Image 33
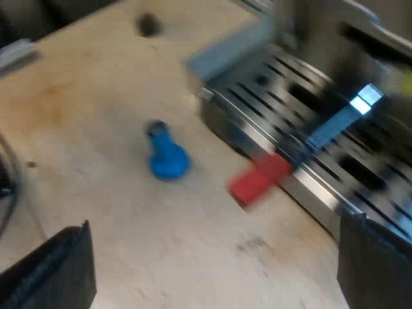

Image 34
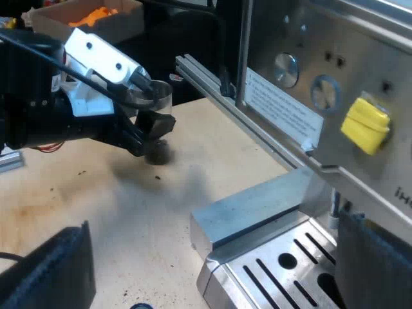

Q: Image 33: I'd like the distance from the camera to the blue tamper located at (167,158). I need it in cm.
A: around 46.6 centimeters
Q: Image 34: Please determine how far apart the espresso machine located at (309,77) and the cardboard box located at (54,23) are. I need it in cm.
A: around 89.1 centimeters
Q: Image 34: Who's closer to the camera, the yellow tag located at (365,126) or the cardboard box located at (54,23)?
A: the yellow tag
